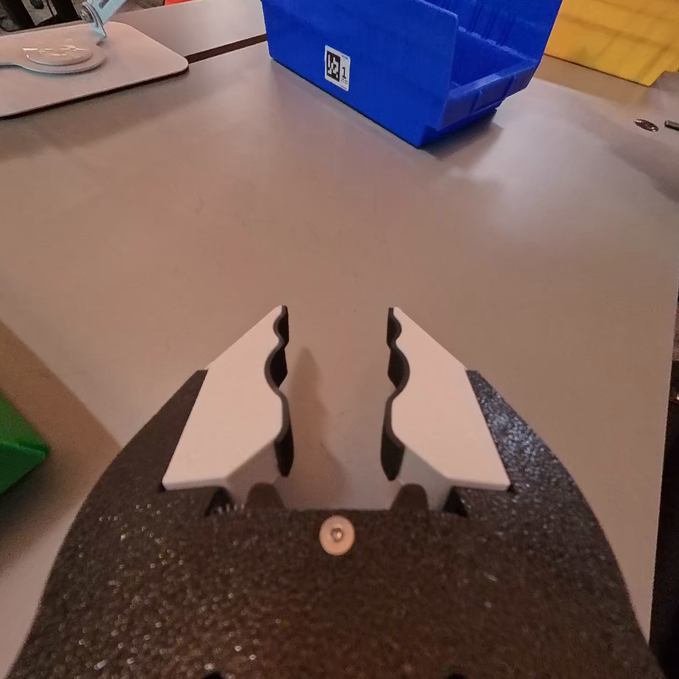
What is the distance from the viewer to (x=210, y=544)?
0.05m

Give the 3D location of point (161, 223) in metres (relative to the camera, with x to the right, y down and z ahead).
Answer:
(-0.140, -0.091, 0.223)

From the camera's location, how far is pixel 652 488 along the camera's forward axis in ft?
0.54

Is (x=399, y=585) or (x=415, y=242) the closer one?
(x=399, y=585)

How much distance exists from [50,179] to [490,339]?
36.8 cm

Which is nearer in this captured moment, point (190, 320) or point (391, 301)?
point (190, 320)

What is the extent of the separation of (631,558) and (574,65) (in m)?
0.79

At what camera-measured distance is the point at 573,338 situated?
0.21m

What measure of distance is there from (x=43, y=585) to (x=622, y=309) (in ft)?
1.29

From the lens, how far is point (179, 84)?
1.079ft

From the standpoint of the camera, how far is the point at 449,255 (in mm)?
241

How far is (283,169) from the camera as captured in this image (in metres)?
0.27

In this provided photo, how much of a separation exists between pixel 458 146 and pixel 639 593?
1.310 feet

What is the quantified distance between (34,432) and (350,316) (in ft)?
0.59

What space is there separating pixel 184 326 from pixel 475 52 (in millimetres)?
507

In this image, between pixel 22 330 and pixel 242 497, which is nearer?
pixel 242 497

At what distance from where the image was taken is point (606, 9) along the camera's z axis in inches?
18.84

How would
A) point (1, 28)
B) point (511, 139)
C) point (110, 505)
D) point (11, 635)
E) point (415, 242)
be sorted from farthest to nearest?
point (1, 28) → point (511, 139) → point (415, 242) → point (11, 635) → point (110, 505)

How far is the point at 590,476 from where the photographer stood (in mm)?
165

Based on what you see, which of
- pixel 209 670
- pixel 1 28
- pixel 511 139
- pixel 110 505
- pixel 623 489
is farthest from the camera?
pixel 1 28

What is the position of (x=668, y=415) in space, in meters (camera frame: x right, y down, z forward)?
(0.277, 0.063, 0.241)

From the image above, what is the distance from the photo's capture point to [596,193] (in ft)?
1.04

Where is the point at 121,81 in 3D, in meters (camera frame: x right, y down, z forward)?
(-0.236, -0.280, 0.308)
